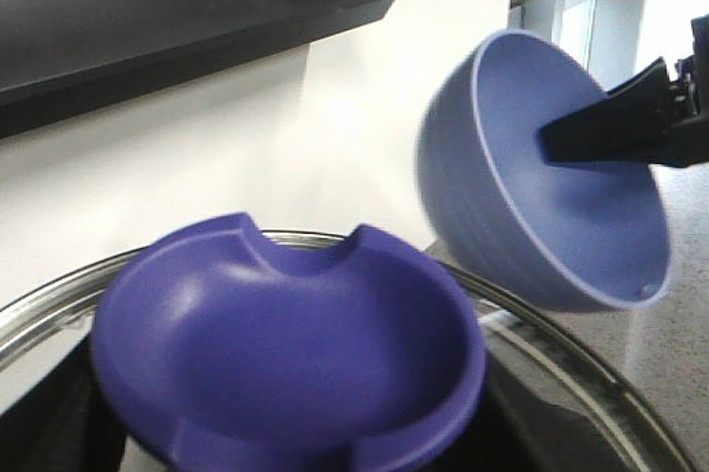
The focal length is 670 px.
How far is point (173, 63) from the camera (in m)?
0.34
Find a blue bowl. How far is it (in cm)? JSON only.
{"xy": [286, 374], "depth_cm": 11.0}
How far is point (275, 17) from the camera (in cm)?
40.4
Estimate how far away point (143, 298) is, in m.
0.11
